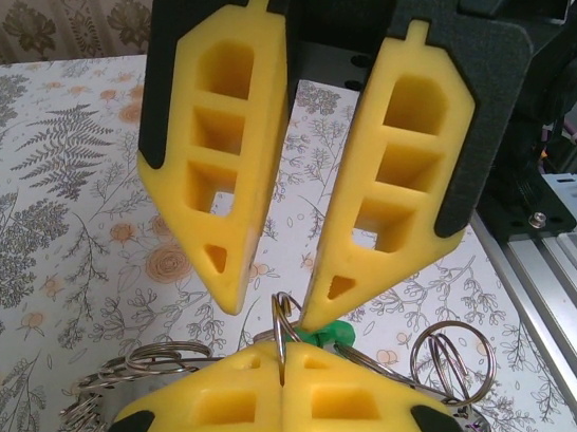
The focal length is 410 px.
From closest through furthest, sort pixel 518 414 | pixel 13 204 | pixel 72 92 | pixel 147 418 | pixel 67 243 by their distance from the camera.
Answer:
pixel 147 418
pixel 518 414
pixel 67 243
pixel 13 204
pixel 72 92

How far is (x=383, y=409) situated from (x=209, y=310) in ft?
0.819

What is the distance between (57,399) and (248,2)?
0.277 metres

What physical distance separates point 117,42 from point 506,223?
55.3 centimetres

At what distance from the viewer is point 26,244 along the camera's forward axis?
0.337 meters

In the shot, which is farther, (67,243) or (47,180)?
(47,180)

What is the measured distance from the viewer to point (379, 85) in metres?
0.078

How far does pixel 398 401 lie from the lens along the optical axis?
0.066m

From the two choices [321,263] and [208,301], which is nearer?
[321,263]

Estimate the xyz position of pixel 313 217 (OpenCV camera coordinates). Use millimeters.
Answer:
(21, 1, 361)

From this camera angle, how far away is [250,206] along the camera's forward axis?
0.084 meters

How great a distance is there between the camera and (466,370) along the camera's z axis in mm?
275

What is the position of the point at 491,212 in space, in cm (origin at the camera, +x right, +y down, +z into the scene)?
(17.5, -0.3, 35.9)

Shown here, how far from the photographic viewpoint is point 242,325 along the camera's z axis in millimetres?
293

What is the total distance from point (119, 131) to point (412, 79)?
41.9cm

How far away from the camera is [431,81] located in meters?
0.077

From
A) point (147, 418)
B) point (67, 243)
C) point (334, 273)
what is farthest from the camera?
point (67, 243)

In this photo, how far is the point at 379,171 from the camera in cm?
9.0

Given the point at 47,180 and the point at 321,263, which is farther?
the point at 47,180

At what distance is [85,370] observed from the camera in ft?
0.885

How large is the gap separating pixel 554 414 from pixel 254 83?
0.945 feet

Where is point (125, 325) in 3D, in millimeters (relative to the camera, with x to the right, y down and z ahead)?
(-117, 79, 291)

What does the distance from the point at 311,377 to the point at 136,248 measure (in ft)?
0.961
